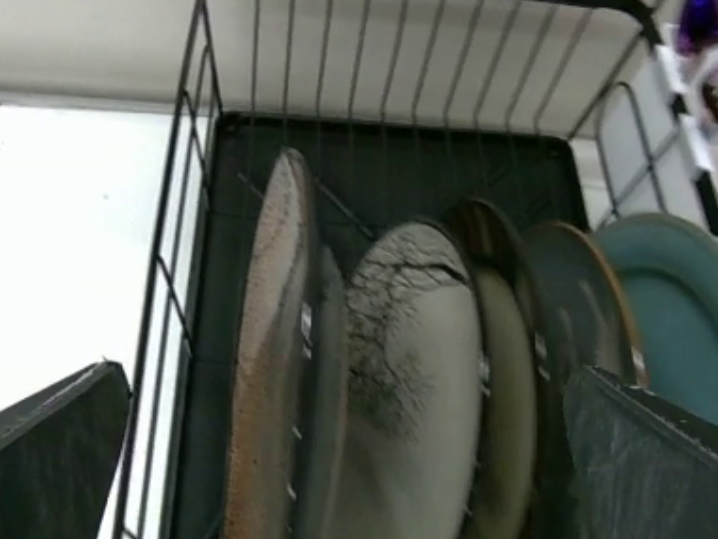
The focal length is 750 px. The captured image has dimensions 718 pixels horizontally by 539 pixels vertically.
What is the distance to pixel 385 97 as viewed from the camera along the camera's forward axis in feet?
1.94

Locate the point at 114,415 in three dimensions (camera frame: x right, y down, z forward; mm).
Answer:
(-47, 28, 142)

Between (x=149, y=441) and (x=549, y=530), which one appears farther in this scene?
(x=149, y=441)

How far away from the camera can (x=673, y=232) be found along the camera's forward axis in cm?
36.6

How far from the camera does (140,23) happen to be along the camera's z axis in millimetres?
585

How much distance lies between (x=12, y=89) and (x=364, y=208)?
32.8cm

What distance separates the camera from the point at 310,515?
250 mm

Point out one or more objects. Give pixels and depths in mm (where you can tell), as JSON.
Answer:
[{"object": "dark branch motif", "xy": [379, 400], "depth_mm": 414}, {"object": "teal plate", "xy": [698, 319], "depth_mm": 350}, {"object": "dish rack", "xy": [198, 204], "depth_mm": 551}, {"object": "speckled brown plate", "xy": [257, 428]}]

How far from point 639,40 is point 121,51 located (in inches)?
15.88

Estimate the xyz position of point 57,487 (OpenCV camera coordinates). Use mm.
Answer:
(-47, 34, 115)

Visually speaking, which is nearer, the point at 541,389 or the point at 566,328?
the point at 541,389

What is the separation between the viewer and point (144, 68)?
0.62 meters

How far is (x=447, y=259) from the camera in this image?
1.170ft

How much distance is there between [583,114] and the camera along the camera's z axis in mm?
607

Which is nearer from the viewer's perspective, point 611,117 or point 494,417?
point 494,417

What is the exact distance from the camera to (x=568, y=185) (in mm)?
613

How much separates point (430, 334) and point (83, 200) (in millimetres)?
344

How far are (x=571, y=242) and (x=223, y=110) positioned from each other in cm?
33.3
